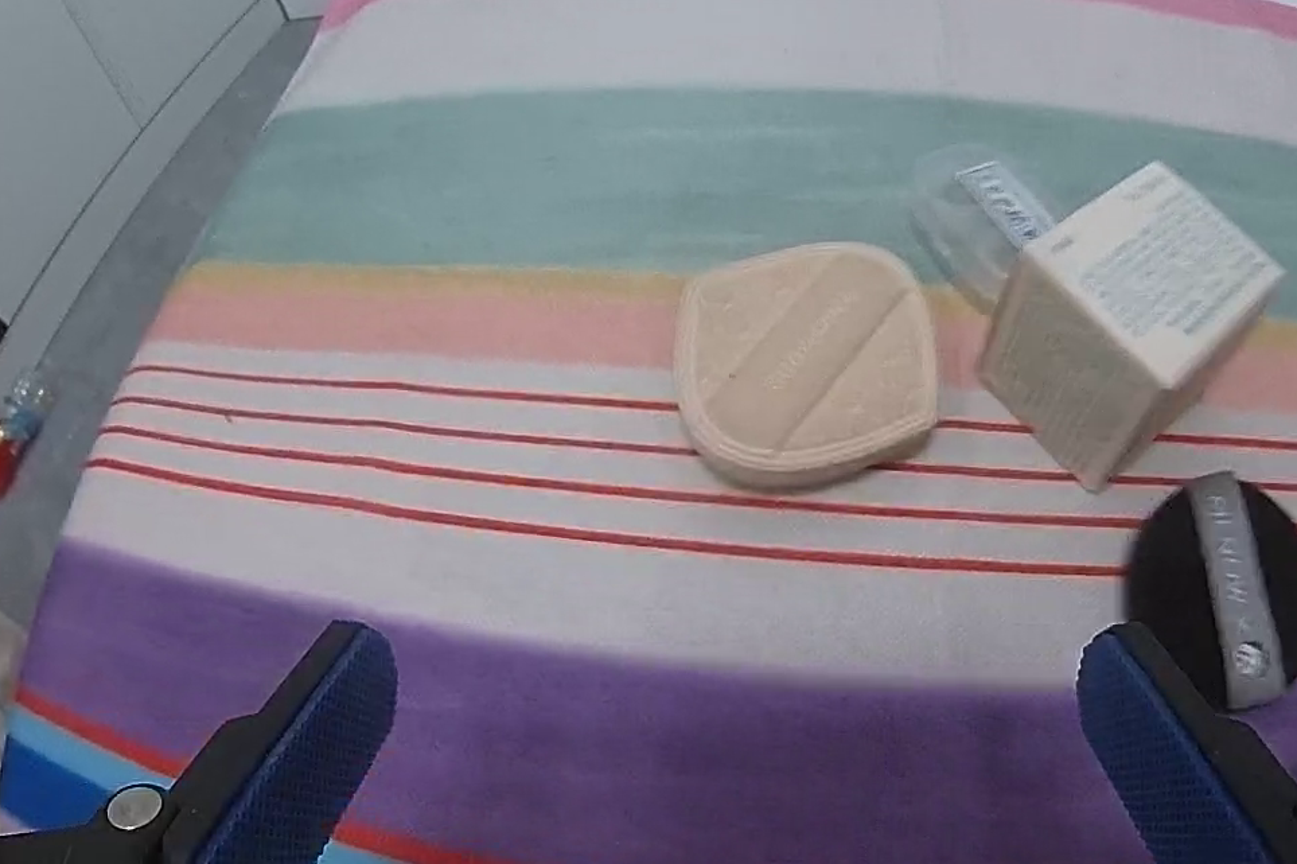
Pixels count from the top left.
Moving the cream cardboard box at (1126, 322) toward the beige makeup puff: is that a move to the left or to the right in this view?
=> Left.
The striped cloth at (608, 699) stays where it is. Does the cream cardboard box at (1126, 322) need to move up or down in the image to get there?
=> Down.
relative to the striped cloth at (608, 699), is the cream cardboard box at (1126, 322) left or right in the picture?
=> Right.
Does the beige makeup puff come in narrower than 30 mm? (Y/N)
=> N.
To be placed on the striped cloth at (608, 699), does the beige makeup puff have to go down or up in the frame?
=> Down.
